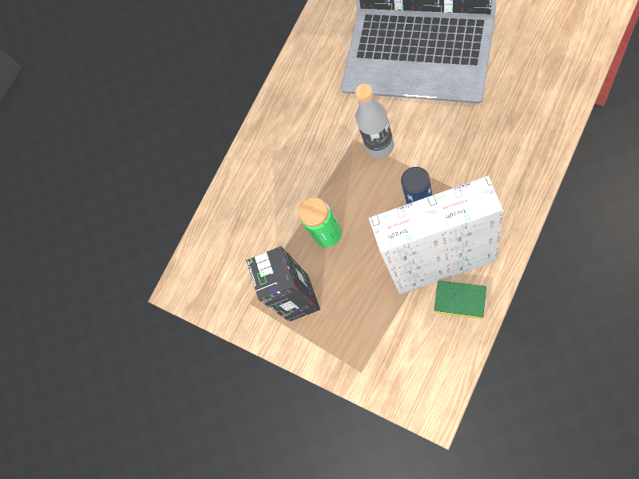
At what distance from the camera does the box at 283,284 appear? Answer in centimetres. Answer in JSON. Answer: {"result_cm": 115}
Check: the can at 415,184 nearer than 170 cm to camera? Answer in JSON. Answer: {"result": true}
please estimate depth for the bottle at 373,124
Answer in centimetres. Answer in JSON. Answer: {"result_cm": 127}
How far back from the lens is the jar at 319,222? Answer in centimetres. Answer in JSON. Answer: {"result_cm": 124}
